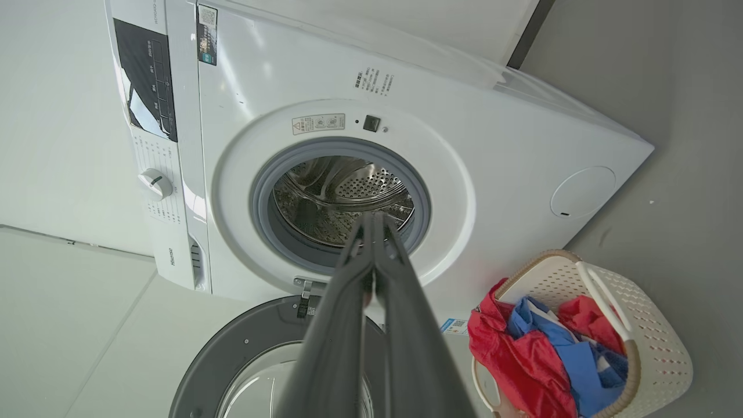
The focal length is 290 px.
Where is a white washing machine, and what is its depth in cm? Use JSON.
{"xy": [305, 123], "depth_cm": 43.7}
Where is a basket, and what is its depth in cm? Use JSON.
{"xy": [555, 277], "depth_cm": 51.8}
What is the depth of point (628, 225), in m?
0.498
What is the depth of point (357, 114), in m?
0.427
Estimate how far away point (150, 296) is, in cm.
136.4
